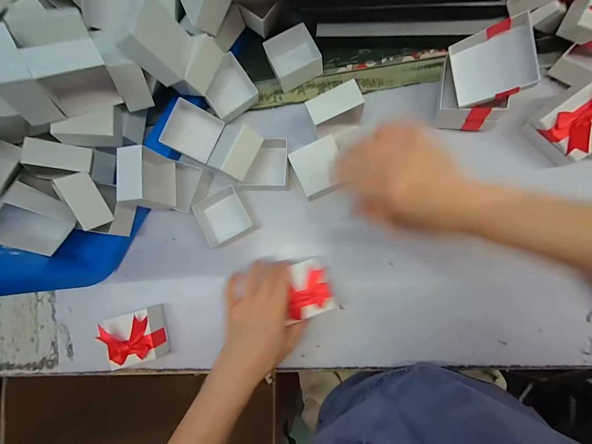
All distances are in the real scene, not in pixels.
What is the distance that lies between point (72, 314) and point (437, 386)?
1.745 ft

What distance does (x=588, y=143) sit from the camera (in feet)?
0.962

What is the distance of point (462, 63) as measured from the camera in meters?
0.311

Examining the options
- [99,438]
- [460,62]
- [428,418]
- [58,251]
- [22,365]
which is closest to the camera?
[428,418]

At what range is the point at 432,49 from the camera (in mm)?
377

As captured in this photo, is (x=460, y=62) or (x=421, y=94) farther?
(x=421, y=94)

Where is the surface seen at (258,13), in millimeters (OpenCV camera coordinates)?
(-54, -299, 367)

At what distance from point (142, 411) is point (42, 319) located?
2.182 ft

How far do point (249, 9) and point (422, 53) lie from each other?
0.854 ft

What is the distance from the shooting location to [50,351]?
0.411 metres

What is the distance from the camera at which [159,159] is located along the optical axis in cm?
35.6

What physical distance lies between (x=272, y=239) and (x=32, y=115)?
0.320m

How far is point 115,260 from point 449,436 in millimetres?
465

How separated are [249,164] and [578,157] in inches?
15.80

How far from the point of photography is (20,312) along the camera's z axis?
1.381 feet

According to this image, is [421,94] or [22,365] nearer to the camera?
[421,94]

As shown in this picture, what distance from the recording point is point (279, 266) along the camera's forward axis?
323mm

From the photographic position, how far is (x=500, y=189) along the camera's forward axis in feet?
0.631

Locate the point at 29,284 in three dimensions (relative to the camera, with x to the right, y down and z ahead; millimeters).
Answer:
(-353, 83, 339)

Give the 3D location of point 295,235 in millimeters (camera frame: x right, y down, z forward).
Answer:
(0, 20, 386)

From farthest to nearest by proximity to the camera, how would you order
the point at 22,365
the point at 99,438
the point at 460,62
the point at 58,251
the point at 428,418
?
the point at 99,438, the point at 22,365, the point at 58,251, the point at 460,62, the point at 428,418

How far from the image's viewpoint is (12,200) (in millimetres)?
291

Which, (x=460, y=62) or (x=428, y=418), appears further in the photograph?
(x=460, y=62)
